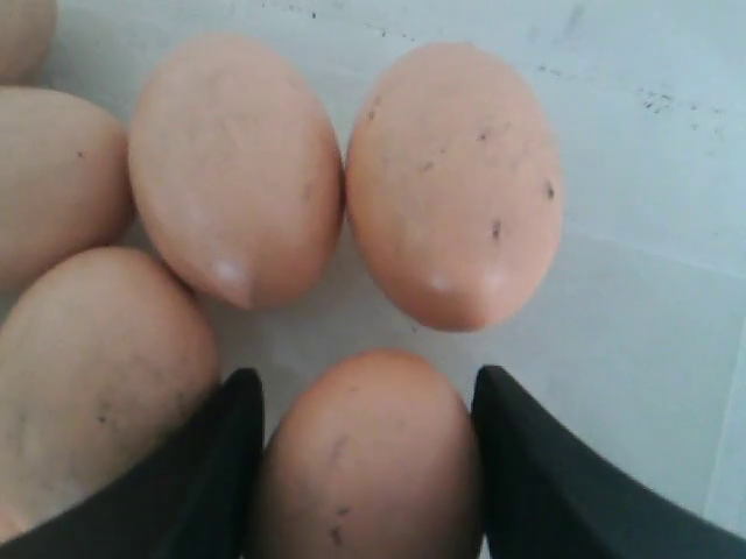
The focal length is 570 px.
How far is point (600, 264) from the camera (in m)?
0.142
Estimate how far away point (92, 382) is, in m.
0.097
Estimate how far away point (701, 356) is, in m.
0.137
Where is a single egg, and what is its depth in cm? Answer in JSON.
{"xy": [367, 489], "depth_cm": 8.8}
